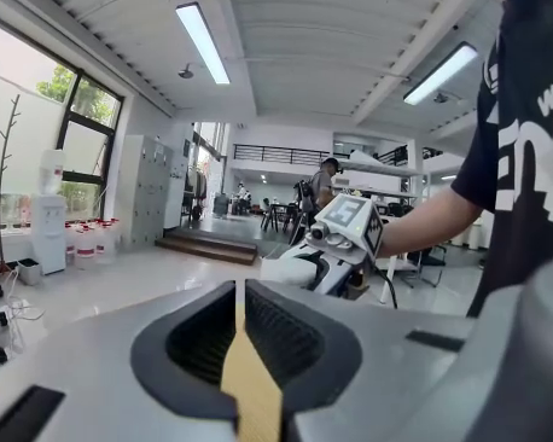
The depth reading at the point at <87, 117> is 1.48 metres.
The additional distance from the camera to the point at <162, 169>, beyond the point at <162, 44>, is 1.39 metres.
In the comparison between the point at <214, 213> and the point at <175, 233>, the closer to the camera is the point at <175, 233>.
